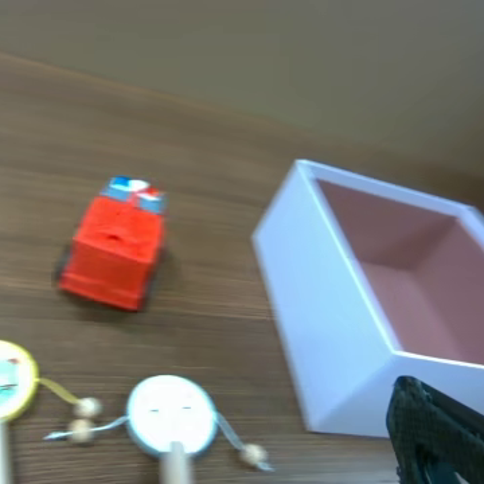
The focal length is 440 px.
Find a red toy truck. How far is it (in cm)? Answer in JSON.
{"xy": [106, 264], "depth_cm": 25.6}
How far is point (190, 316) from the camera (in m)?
0.32
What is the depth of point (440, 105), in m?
0.68
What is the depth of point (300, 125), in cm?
67.5
